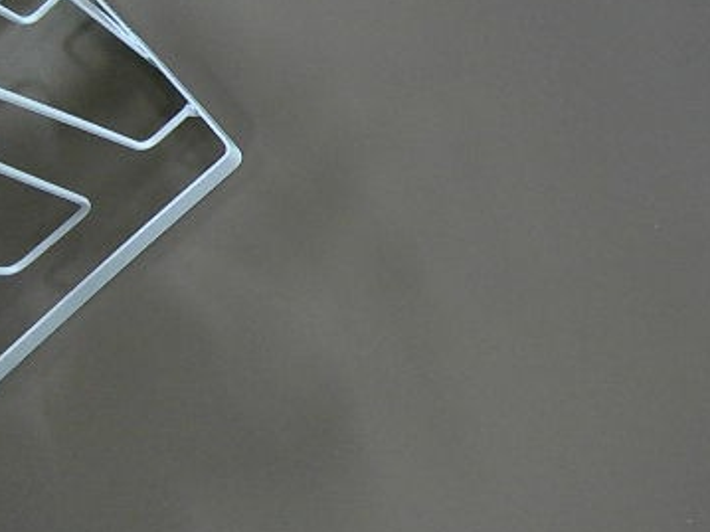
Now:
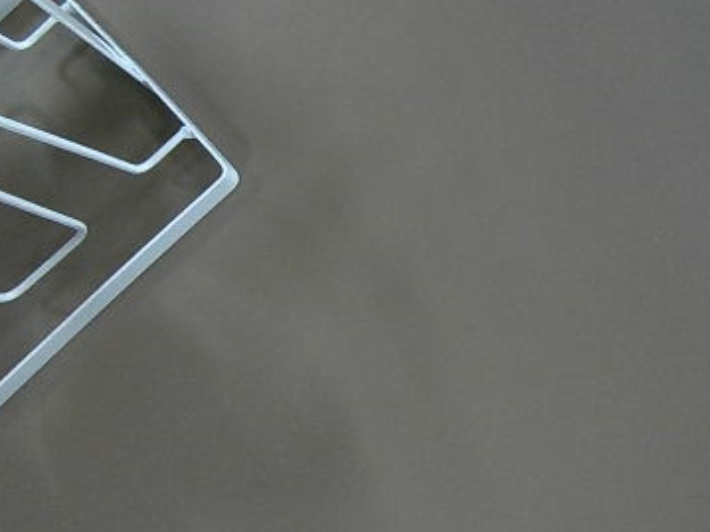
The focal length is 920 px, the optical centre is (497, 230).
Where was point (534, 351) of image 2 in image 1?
[533, 335]
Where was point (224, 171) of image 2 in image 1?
[227, 149]
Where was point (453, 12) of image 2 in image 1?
out of view
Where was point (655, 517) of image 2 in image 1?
[648, 501]
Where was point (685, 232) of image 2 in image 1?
[685, 220]
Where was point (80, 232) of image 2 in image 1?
[83, 207]
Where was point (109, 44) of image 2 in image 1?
[115, 20]
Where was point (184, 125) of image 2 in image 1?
[188, 103]
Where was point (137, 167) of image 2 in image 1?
[141, 143]
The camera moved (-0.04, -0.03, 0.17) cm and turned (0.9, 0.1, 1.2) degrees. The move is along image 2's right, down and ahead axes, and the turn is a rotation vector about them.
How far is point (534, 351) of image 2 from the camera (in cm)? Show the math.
Match in image 1: (533, 335)
Lens distortion: small
With the camera's turn undone = (533, 335) rotated by (-0.9, -0.1, -1.2) degrees = (534, 349)
Parallax in y = 349 − 351 = -2 px, too small to triangulate
Depth by eye ≈ 36.7 cm
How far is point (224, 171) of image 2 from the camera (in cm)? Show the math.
Match in image 1: (227, 149)
Lens distortion: small
With the camera's turn undone = (227, 149) rotated by (-0.9, -0.1, -1.2) degrees = (224, 169)
Parallax in y = 169 − 171 = -2 px, too small to triangulate
Depth by eye ≈ 38.1 cm
